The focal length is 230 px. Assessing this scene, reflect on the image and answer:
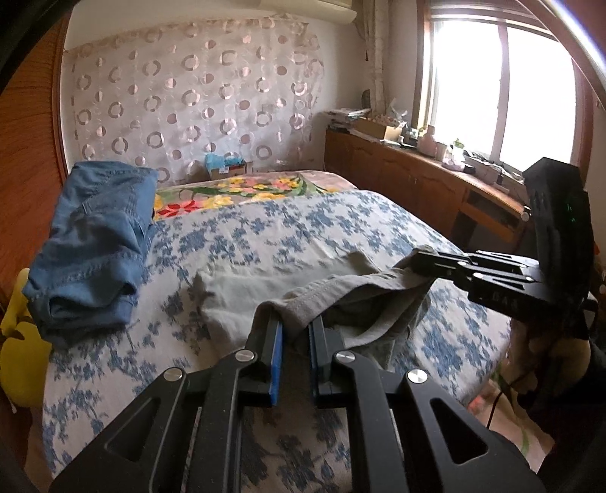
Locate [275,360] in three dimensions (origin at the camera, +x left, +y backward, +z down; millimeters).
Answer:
(8, -76, 36)

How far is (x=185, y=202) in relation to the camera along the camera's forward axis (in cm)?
100.8

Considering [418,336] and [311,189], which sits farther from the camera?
[311,189]

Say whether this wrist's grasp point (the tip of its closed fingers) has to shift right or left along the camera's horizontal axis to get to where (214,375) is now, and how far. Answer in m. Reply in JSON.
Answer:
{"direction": "left", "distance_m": 0.026}

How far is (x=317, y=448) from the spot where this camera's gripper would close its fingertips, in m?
0.112

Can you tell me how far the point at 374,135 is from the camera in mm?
1586

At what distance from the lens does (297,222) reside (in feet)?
1.333

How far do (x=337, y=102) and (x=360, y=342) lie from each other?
7.716ft

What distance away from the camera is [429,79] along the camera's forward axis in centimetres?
128.0

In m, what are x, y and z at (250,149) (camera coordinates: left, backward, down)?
(0.399, -1.823, -0.917)

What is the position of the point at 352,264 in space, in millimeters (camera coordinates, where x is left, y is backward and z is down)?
(-71, -299, 9)

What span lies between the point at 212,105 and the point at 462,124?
195.4 centimetres

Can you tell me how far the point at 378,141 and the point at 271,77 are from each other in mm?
1022

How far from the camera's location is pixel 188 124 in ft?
4.866

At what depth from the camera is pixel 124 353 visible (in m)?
0.180

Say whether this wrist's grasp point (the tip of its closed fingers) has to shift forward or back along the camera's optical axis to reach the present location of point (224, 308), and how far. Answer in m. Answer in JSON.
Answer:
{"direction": "forward", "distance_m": 0.096}

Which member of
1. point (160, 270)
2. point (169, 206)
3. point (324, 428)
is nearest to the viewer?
point (324, 428)

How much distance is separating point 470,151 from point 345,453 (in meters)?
1.889

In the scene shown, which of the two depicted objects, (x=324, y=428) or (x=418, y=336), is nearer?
(x=324, y=428)

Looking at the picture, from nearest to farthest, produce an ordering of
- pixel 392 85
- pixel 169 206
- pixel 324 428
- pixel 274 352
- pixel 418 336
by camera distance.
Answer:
pixel 274 352 < pixel 324 428 < pixel 418 336 < pixel 169 206 < pixel 392 85

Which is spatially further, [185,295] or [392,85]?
[392,85]

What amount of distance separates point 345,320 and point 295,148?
6.927ft

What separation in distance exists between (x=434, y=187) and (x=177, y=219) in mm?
1406

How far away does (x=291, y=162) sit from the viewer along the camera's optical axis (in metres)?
2.036

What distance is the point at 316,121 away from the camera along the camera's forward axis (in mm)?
1907

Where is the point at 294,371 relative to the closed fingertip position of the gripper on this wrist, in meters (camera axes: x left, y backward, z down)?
(0.002, -0.053, 0.061)

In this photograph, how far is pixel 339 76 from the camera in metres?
1.708
